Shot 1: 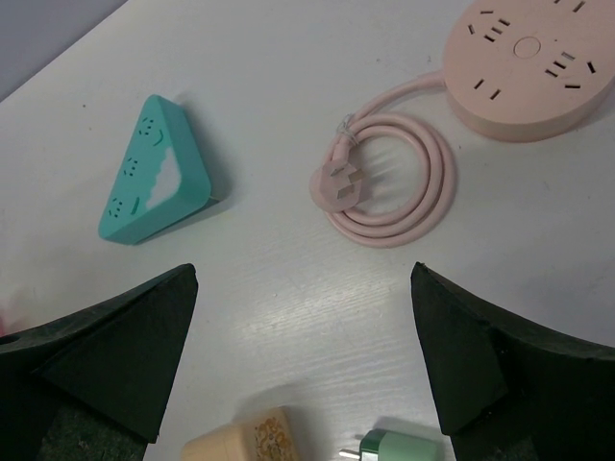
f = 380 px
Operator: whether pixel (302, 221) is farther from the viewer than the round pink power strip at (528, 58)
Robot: Yes
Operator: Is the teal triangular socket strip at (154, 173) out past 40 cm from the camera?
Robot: No
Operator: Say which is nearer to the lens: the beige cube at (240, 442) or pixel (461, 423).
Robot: Pixel (461, 423)
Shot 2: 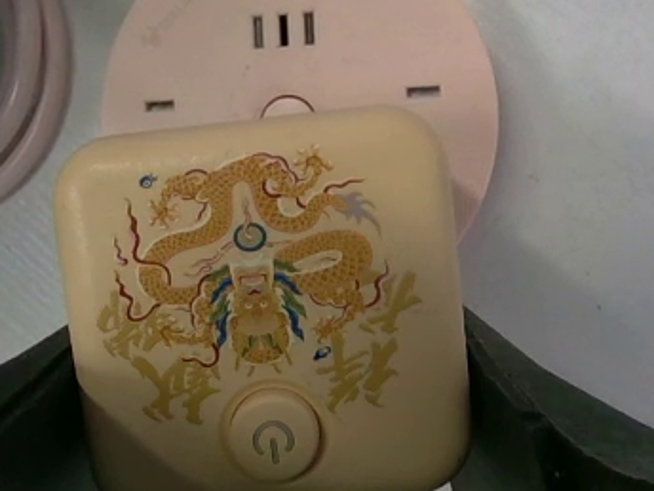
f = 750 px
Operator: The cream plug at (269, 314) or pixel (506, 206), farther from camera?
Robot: Pixel (506, 206)
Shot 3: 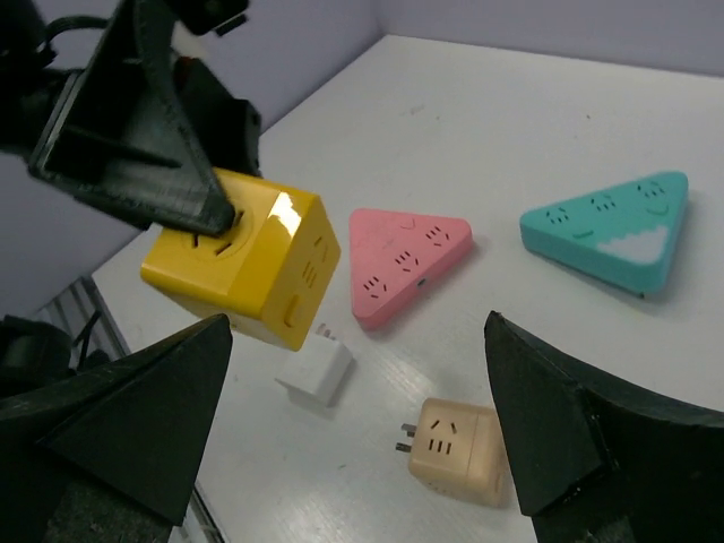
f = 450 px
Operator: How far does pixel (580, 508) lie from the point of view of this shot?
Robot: 7.9 cm
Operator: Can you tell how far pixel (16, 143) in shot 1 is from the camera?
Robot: 52.7 cm
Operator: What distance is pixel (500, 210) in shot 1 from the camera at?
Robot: 24.8 cm
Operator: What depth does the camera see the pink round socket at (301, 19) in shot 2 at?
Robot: 17.8 cm
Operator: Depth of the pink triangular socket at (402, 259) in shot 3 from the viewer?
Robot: 45.5 cm
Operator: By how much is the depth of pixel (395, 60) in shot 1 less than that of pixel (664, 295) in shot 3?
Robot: 7.4 cm
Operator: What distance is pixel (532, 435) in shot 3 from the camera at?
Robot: 10.3 cm
